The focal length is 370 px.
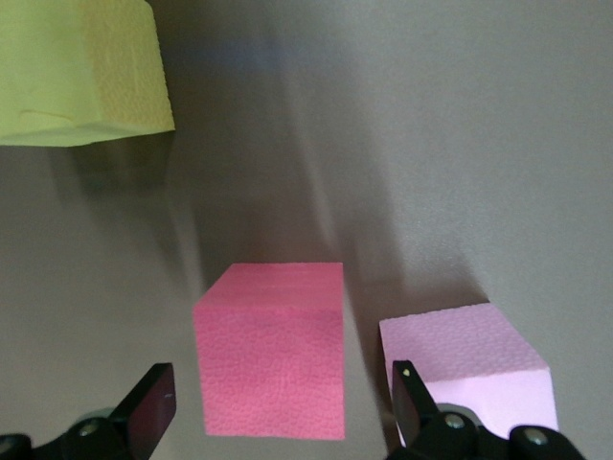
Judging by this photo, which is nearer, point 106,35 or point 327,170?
point 106,35

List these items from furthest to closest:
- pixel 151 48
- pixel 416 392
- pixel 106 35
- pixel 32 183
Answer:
pixel 32 183
pixel 151 48
pixel 106 35
pixel 416 392

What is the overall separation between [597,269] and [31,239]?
0.305 m

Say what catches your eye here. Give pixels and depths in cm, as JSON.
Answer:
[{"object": "pink cube", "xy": [465, 359], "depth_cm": 15.1}, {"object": "yellow cube", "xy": [81, 72], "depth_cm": 13.2}, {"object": "red cube", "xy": [270, 349], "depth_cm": 13.5}]

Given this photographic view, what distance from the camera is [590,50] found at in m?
0.165

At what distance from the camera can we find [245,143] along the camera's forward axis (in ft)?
0.616

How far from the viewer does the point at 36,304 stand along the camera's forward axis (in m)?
0.217

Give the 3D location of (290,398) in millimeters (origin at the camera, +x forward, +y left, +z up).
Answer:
(137, 7, -62)

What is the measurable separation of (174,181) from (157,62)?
58 millimetres

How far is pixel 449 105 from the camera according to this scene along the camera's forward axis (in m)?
0.175

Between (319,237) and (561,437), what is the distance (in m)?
0.127

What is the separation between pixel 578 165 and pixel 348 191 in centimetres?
11.0

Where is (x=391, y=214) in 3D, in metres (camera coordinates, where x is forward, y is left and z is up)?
(0.189, -0.042, 0.009)

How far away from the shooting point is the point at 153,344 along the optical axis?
0.216 metres

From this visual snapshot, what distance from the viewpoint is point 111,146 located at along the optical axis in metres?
0.194

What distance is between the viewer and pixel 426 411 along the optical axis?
11.3cm

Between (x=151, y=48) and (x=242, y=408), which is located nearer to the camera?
(x=242, y=408)

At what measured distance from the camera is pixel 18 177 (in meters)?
0.203
